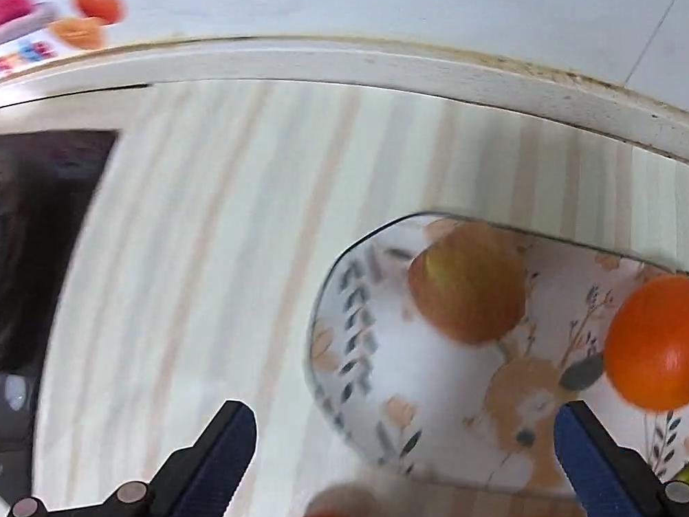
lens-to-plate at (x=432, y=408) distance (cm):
26
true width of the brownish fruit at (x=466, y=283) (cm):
6
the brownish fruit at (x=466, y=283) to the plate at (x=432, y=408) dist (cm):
9
